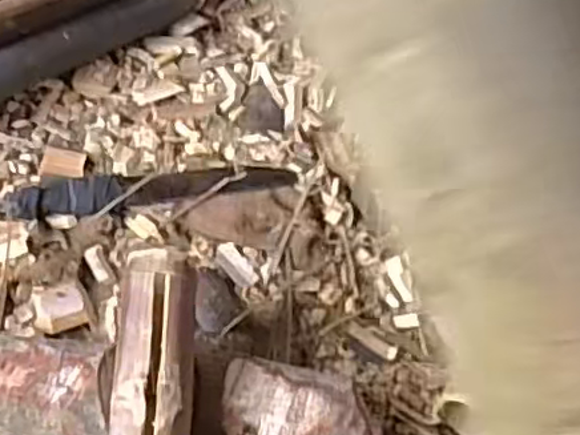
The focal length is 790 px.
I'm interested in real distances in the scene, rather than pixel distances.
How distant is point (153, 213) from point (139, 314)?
6.26 inches

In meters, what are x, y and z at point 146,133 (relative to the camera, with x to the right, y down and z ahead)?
(-0.133, -0.077, 0.720)

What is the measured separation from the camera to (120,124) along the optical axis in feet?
2.36

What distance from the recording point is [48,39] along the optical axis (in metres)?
0.68

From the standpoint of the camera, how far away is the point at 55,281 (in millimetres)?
621

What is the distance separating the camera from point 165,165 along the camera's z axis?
70.5 centimetres

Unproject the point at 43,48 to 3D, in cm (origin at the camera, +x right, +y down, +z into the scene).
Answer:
(-22.1, -15.3, 67.8)

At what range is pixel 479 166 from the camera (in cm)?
19.1

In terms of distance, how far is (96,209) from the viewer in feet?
2.14

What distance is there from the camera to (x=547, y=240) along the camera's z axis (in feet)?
0.64

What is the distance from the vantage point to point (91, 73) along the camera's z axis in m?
0.73

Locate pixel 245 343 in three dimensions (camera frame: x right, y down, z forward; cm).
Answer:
(-3.9, 10.2, 65.9)

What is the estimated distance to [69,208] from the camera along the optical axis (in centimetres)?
64.5
